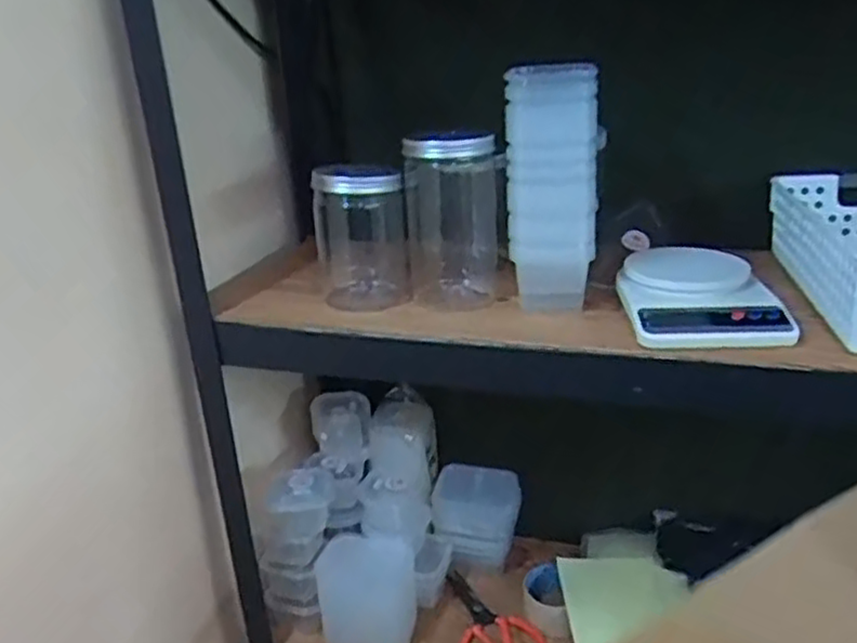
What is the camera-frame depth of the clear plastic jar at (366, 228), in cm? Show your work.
Edge pixels: (354, 164), (365, 311)
Real span across the view ≈ 15.4 cm
Span in pixels = √((365 − 354)² + (311 − 164)²) = 147 px
Focal length ≈ 740 px
Depth = focal length × real span ÷ span in pixels = 740 × 15.4 ÷ 147 = 77.5 cm
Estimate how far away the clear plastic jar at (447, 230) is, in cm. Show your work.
Edge pixels: (454, 129), (454, 309)
Real span across the view ≈ 18.5 cm
Span in pixels = 309 − 129 = 180 px
Depth = focal length × real span ÷ span in pixels = 740 × 18.5 ÷ 180 = 76.1 cm
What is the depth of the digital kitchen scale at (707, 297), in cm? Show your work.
Edge pixels: (619, 297), (779, 299)
Real span across the view ≈ 14.8 cm
Span in pixels = √((779 − 619)² + (299 − 297)²) = 160 px
Depth = focal length × real span ÷ span in pixels = 740 × 14.8 ÷ 160 = 68.5 cm
